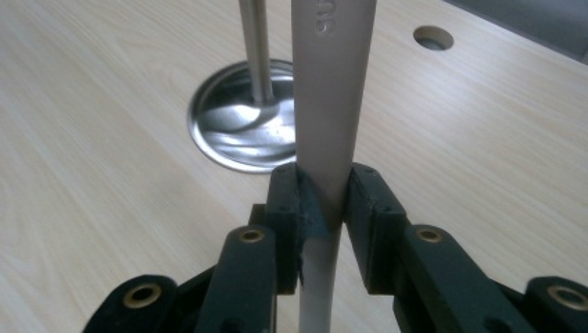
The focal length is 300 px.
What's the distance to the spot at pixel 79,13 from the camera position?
37.5 centimetres

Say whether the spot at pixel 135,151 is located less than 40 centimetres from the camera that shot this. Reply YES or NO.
YES

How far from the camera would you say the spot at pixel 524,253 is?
23.7 centimetres

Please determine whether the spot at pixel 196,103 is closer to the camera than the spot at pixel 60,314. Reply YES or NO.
NO

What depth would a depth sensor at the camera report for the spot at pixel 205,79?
31.6 centimetres

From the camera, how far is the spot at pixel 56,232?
23.6 centimetres

